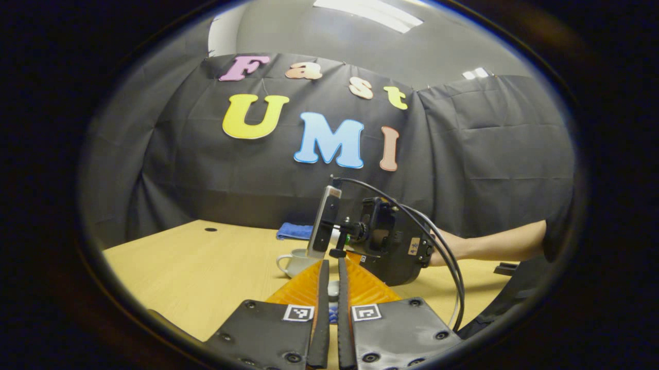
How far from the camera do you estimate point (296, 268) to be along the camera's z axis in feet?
1.039

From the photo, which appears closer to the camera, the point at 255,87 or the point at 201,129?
the point at 201,129

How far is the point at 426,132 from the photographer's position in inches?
39.93

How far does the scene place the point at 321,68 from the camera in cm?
92.4

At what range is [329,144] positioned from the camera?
0.865 metres

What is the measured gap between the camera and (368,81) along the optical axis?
3.316 feet

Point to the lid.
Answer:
[333, 291]

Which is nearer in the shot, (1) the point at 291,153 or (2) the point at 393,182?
(1) the point at 291,153

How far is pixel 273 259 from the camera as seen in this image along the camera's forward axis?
0.428m

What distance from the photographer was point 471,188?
0.694m

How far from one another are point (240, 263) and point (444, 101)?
1.599 metres

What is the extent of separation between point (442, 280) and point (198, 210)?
3.639ft

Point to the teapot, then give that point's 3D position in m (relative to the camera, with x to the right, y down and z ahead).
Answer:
(294, 262), at (-0.081, 0.182, 0.324)

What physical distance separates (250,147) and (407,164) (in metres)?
0.969

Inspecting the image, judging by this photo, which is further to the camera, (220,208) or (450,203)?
(450,203)

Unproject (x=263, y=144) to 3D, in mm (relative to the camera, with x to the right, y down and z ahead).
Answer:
(-348, -270, 773)

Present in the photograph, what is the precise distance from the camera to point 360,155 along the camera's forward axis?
0.918 metres

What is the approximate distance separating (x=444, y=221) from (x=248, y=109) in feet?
4.522

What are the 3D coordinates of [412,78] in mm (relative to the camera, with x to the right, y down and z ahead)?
(840, -1303, 1149)

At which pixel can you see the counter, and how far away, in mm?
[206,267], 274 mm
